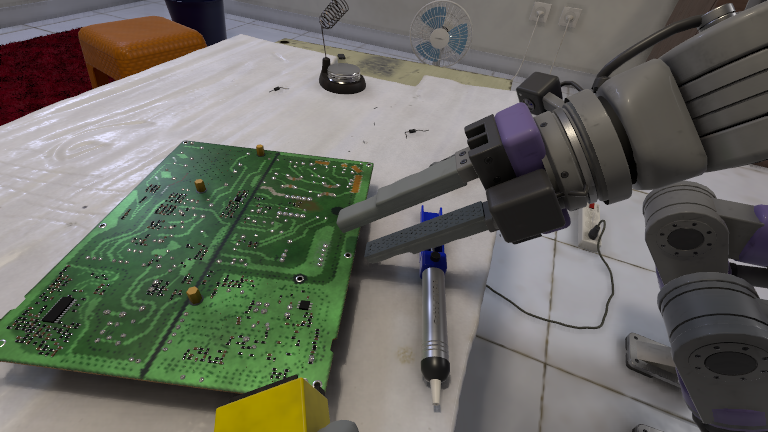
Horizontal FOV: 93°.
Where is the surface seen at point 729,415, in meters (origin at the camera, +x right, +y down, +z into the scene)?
(0.420, 0.242, 0.442)

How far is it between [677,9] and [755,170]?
746mm

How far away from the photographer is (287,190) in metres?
0.339

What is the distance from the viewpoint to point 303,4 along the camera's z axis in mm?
2261

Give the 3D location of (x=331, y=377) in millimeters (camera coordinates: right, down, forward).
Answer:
(-35, 107, 242)

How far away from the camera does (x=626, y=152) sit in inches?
7.57

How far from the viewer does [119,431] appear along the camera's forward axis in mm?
209

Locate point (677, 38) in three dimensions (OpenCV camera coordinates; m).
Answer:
(1.168, -0.707, 1.447)

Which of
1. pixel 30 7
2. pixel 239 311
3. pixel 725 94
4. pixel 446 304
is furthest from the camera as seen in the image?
pixel 30 7

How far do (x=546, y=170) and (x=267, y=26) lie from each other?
8.533 feet

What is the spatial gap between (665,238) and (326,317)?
568mm

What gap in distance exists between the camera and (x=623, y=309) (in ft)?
2.859

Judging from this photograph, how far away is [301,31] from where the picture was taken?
232.9 cm

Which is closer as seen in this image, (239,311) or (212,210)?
(239,311)

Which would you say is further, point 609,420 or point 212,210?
point 609,420

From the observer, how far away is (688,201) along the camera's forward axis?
544 mm

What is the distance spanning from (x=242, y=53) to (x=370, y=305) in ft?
1.963

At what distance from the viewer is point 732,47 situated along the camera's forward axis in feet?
0.553

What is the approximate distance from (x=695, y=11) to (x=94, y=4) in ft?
10.520

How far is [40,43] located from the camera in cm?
181.3

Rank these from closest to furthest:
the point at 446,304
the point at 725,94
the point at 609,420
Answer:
the point at 725,94
the point at 446,304
the point at 609,420

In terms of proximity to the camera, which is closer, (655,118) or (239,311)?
(655,118)

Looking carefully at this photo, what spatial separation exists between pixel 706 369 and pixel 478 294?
0.324 meters
